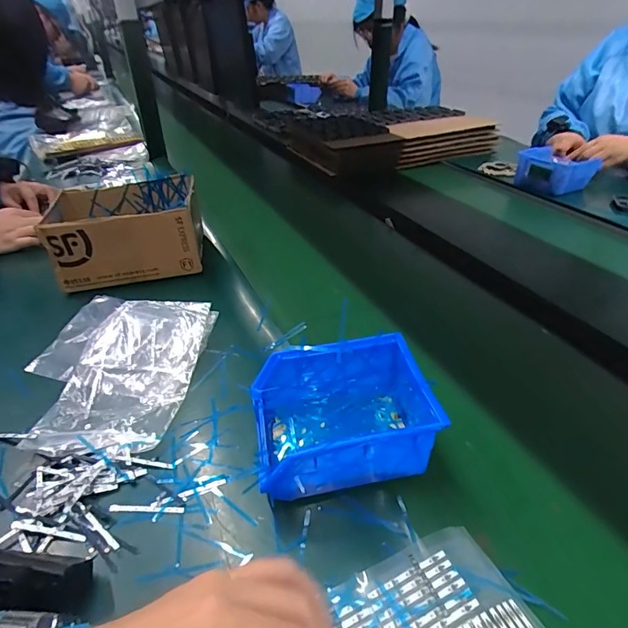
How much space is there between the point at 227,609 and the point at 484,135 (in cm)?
121.7

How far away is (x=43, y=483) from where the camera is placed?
0.353 meters

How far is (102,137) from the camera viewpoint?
1.202m

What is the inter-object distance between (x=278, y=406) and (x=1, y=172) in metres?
0.890

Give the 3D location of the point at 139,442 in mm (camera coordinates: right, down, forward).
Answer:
(-154, 113, 372)

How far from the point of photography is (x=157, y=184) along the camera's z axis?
2.254 ft

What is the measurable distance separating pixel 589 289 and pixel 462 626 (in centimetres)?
52.4

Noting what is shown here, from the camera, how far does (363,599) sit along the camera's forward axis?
275mm

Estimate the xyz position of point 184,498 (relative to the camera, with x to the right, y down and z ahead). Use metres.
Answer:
(-0.105, 0.149, 0.341)

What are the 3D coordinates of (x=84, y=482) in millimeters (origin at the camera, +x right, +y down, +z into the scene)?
(-190, 139, 349)

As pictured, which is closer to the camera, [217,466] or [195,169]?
[217,466]

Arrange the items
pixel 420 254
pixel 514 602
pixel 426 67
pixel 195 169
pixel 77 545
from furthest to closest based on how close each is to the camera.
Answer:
pixel 426 67 → pixel 195 169 → pixel 420 254 → pixel 77 545 → pixel 514 602

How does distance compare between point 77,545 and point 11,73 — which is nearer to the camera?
point 77,545

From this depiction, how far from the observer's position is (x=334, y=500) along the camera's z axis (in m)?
0.333

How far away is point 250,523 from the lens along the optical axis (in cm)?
32.3

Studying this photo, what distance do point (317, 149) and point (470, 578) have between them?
95.7cm

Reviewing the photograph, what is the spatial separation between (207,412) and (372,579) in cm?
21.0

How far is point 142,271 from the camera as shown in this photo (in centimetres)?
60.1

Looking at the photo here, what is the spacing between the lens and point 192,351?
1.500 feet

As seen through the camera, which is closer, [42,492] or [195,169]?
[42,492]

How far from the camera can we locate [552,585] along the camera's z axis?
29.0 centimetres

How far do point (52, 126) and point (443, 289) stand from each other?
738mm

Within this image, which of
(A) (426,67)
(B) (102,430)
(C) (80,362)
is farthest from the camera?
(A) (426,67)
